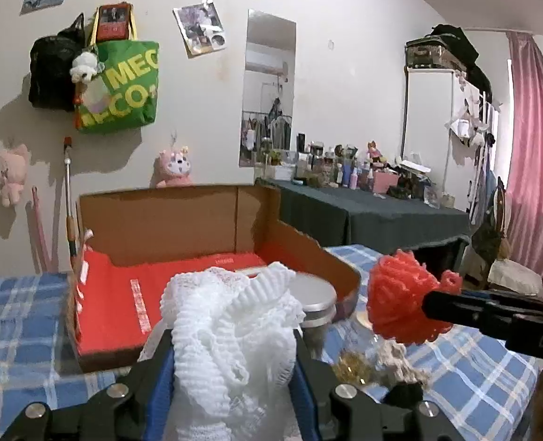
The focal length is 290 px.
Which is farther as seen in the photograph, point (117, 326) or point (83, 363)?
point (117, 326)

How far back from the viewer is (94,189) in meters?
1.103

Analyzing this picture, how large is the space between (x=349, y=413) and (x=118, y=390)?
0.065 metres

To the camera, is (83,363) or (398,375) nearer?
(83,363)

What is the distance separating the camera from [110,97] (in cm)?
88.4

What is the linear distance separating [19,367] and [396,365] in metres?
0.416

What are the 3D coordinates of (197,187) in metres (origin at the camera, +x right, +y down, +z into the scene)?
(-0.128, -0.060, 0.493)

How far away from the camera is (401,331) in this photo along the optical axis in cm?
17.3

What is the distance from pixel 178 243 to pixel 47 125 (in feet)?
3.249

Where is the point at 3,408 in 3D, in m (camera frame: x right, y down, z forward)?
(-0.249, 0.168, 0.136)

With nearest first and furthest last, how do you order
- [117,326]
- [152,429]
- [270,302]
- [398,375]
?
[152,429] → [270,302] → [398,375] → [117,326]

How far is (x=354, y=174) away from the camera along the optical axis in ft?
5.074

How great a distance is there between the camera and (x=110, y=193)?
1.367ft

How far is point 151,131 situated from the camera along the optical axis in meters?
1.179

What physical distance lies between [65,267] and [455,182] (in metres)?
2.433

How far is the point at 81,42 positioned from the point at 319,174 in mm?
1235

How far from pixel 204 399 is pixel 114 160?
1.281 metres

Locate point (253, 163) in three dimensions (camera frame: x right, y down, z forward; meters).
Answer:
(-0.086, -0.299, 1.479)

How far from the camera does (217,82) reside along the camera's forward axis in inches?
49.92

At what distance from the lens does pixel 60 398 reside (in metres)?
0.176

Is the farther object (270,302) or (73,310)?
(73,310)

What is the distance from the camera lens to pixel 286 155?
4.986 ft

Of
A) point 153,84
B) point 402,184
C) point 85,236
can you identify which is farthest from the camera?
point 402,184
